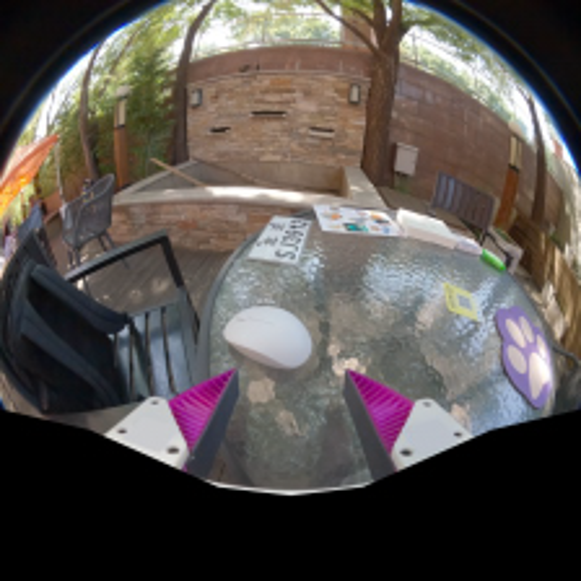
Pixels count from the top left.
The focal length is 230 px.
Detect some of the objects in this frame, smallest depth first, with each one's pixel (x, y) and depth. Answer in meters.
- white computer mouse: [271, 335], 0.216 m
- yellow square frame: [452, 291], 0.339 m
- white box: [418, 226], 0.480 m
- sticker sheet: [364, 221], 0.520 m
- black metal chair: [475, 208], 1.063 m
- white electrical box: [405, 159], 2.516 m

